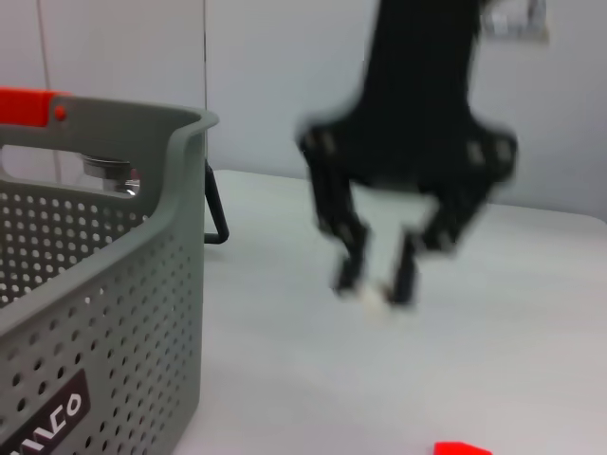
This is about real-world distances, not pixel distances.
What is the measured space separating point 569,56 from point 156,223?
0.679 m

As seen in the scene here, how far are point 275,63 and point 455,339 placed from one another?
0.542m

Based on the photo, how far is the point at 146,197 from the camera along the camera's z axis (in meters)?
0.371

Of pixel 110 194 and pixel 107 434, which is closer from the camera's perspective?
pixel 107 434

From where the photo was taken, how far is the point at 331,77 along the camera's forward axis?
0.848 m

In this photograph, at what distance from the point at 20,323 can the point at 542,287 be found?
1.676 ft

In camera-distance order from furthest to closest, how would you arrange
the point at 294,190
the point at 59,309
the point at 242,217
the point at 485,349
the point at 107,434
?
the point at 294,190, the point at 242,217, the point at 485,349, the point at 107,434, the point at 59,309

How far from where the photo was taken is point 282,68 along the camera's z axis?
2.833 feet

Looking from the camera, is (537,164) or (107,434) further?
(537,164)

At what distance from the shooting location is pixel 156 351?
0.291 metres

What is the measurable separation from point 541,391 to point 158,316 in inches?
11.09

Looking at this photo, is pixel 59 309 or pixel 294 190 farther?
pixel 294 190

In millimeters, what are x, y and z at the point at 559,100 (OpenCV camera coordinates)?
(347, -174, 773)

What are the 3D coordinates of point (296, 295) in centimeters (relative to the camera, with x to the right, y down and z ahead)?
(-0.1, 5.9, 53.5)

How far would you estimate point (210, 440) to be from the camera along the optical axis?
1.163 ft

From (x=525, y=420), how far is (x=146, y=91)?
57.8 centimetres

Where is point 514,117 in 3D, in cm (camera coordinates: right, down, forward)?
(29.6, -15.7, 79.6)

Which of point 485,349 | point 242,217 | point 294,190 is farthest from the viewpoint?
point 294,190

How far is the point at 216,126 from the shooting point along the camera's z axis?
92.8cm

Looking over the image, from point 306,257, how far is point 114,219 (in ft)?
0.883

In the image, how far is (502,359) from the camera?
17.70 inches

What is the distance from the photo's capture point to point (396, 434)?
366 mm

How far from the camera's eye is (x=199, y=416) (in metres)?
0.374
